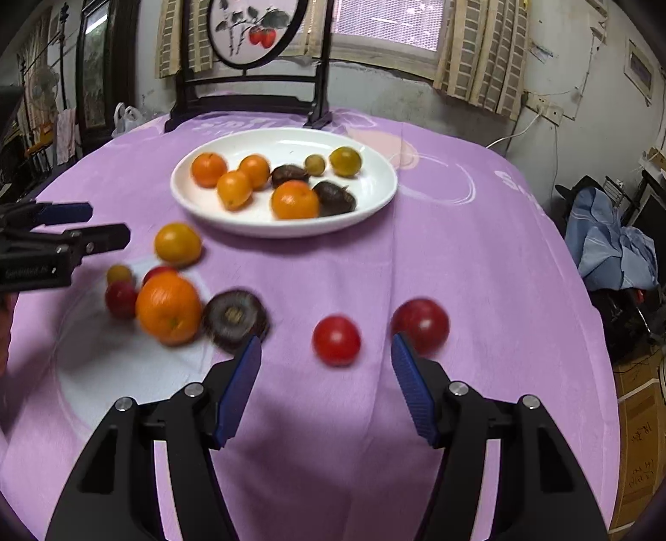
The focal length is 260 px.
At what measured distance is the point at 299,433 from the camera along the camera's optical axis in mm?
125

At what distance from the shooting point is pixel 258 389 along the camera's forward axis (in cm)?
14.0

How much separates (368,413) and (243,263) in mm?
146

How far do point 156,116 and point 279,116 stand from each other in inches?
47.28

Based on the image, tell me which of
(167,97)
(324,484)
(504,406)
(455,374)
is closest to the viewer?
(504,406)

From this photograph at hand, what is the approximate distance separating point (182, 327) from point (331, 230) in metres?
0.136

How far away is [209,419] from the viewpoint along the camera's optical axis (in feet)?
0.206

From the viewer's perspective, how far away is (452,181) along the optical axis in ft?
1.111

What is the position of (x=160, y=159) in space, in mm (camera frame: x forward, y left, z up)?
(329, 277, 179)

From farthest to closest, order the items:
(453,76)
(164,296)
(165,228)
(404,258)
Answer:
(453,76) > (404,258) > (165,228) > (164,296)

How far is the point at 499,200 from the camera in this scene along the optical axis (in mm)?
326

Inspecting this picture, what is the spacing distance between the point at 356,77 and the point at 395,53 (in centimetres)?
19.8

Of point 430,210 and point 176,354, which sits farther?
point 430,210

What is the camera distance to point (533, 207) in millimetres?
341

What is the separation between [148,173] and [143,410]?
1.205 feet

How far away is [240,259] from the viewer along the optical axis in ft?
0.684

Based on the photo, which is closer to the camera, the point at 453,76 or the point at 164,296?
the point at 164,296

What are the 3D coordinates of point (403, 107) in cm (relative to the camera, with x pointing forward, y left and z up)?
(90.0, -29.0, 66.6)

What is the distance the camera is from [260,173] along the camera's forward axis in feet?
0.834

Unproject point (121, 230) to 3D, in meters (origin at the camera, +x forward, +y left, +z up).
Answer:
(0.130, 0.139, 0.027)

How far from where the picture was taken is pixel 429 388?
0.078 meters

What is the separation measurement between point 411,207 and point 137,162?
0.429 meters

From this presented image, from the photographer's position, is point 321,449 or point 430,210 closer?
point 321,449
